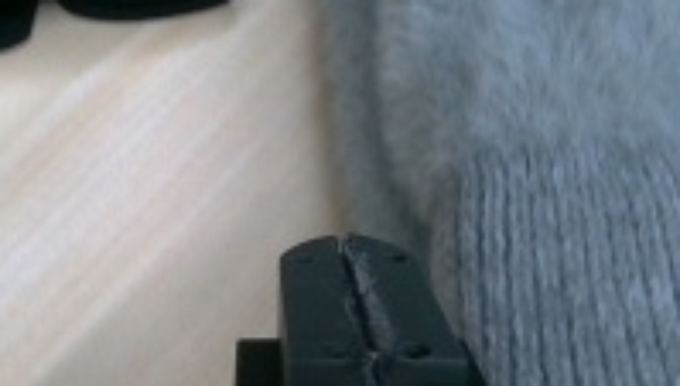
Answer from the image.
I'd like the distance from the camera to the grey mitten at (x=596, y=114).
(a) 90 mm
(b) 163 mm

(b) 163 mm

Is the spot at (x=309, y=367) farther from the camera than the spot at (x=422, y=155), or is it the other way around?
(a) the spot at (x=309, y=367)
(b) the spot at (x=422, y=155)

(b) the spot at (x=422, y=155)

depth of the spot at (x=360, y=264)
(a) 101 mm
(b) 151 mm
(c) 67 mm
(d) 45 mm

(a) 101 mm

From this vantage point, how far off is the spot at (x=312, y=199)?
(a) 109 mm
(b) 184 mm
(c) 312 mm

(b) 184 mm

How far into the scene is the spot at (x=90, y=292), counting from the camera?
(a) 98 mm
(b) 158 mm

(b) 158 mm

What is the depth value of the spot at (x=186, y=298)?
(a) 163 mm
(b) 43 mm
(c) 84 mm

(a) 163 mm

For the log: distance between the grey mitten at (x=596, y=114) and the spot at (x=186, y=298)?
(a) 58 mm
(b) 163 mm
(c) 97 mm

(c) 97 mm

